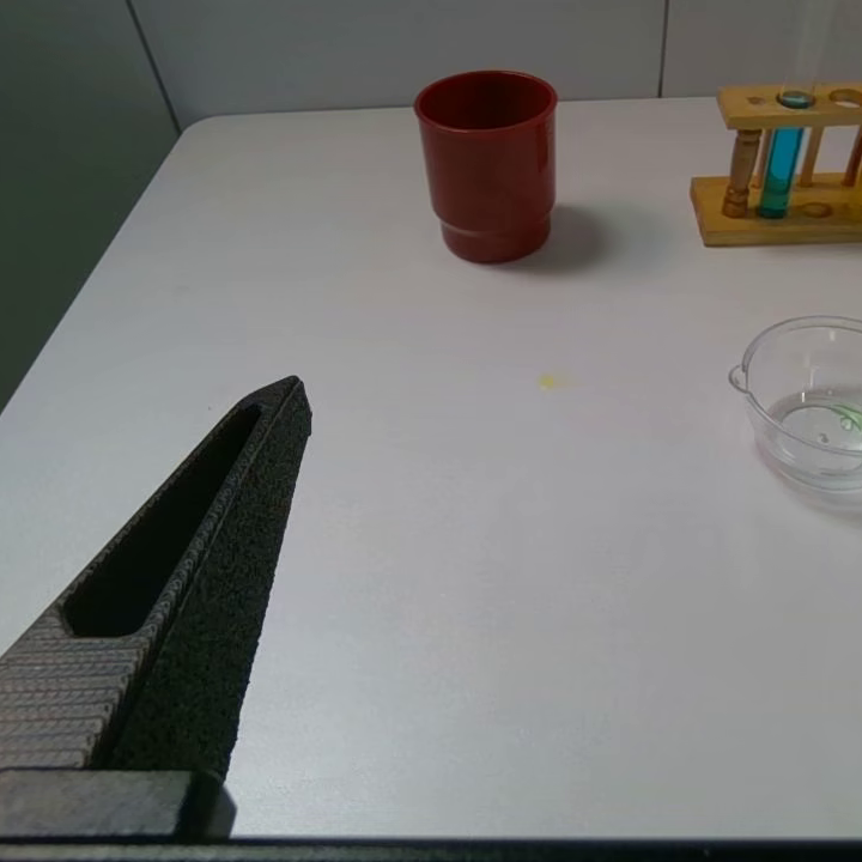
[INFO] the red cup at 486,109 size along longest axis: 0.12 m
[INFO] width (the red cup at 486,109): 0.07 m
